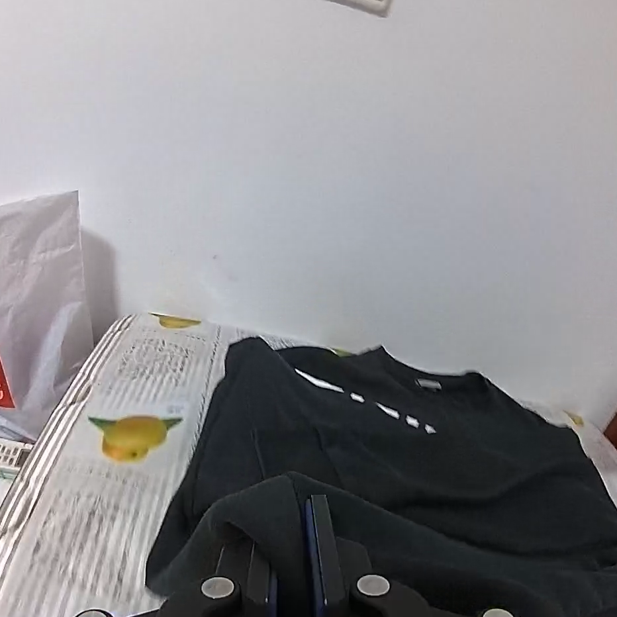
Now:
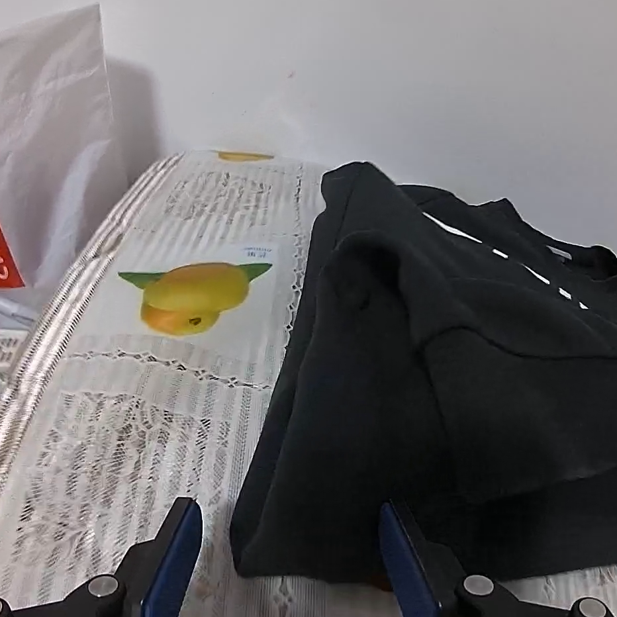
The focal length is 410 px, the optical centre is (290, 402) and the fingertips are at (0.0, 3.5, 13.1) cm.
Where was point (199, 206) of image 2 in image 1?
[142, 368]
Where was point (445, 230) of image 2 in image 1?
[313, 383]
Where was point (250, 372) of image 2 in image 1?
[164, 487]
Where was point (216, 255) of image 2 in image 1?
[149, 409]
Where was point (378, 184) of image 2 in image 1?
[262, 355]
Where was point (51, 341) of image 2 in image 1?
[48, 458]
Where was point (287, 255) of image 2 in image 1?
[195, 411]
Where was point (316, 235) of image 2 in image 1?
[214, 397]
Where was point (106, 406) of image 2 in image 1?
[81, 499]
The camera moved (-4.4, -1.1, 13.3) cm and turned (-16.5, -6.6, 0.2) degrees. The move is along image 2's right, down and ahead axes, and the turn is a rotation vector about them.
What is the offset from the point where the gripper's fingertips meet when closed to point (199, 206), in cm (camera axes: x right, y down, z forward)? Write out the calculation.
Match in image 1: (142, 368)
Lens distortion: too large to triangulate
Estimated depth ≈ 27.0 cm
Right of the camera ≈ -6.6 cm
Down from the camera ≈ -14.3 cm
From the fingertips = (right, down, depth) - fingertips = (-6.6, -14.3, 27.0) - (0.0, 3.5, 13.1) = (-6.6, -17.8, 13.9) cm
Between the fingers? no
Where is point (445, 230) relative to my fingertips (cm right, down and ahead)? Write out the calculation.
Match in image 1: (313, 383)
Lens distortion: too large to triangulate
Estimated depth ≈ 27.9 cm
Right of the camera ≈ 11.9 cm
Down from the camera ≈ -13.2 cm
From the fingertips = (right, down, depth) - fingertips = (11.9, -13.2, 27.9) - (0.0, 3.5, 13.1) = (11.9, -16.7, 14.8) cm
Between the fingers? no
